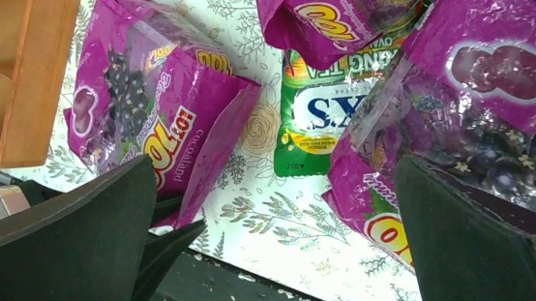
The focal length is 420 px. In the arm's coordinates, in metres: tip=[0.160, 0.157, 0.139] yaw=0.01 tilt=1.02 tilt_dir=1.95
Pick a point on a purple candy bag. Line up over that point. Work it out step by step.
Purple candy bag: pixel (163, 96)
Going straight down, the gripper lands at: (343, 155)
Error right in the image ≈ -0.133 m
Error up in the image ≈ 0.036 m
Image right, in the arm's axes = (cos(yaw), sin(yaw)) = (cos(0.01), sin(0.01)) = (1.000, 0.010)
Image up, in the arm's axes = (-sin(yaw), cos(yaw)) = (-0.010, 1.000)
Move = error right × image right + error up × image up = -0.133 × (1.000, 0.010) + 0.036 × (-0.010, 1.000) = (-0.133, 0.035) m
New position = tip + move = (0.160, 0.157) + (-0.133, 0.035) = (0.027, 0.192) m
Length of the move = √((-0.133)² + 0.035²) = 0.138 m
Lined up before moving (within 0.02 m)? 0.138 ≥ 0.02, so no
